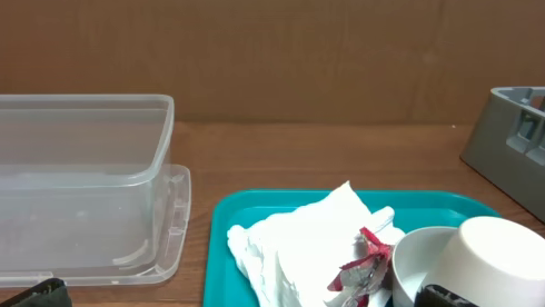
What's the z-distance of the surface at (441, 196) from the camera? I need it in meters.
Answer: That's 0.416 m.
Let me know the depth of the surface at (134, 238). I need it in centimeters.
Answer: 28.5 cm.
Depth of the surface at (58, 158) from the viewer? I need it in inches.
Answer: That's 16.3 in.
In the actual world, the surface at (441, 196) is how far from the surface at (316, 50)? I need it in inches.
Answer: About 11.3 in apart.
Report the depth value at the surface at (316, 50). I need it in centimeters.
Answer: The surface at (316, 50) sits about 57.4 cm away.
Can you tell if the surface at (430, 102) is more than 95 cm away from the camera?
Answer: No.
